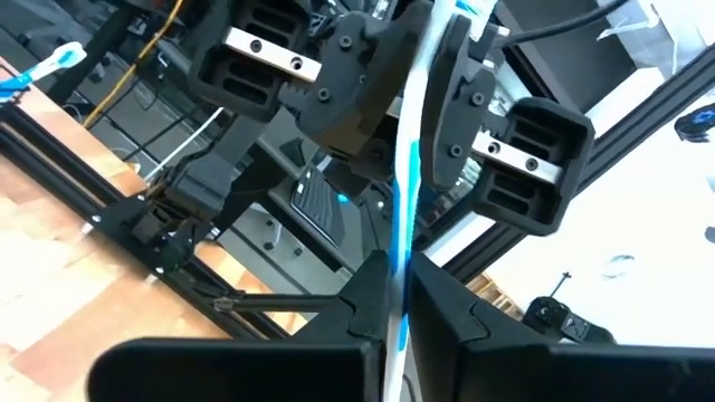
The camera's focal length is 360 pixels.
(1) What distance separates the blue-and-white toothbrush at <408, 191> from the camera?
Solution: 9.9 cm
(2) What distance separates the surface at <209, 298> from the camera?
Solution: 54.4 cm
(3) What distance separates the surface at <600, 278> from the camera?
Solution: 285.4 cm
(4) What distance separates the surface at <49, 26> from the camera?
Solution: 236.3 cm
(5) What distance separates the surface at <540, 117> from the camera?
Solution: 18.0 cm
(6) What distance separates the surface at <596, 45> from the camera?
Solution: 300.2 cm
